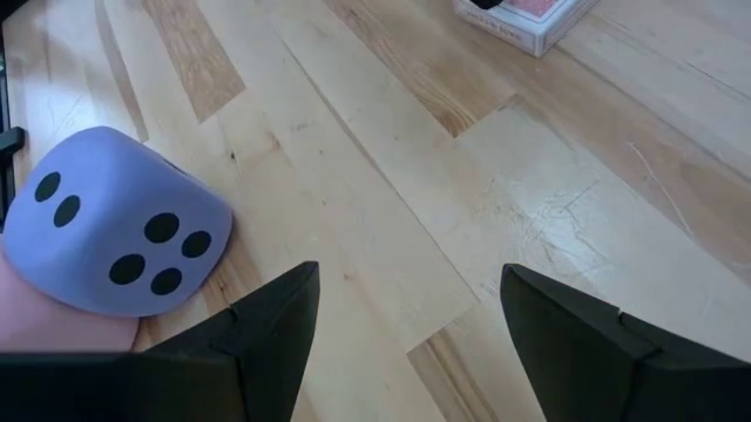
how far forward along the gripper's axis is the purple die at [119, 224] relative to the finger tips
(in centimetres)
about 6.8 centimetres
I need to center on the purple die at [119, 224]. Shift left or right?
left
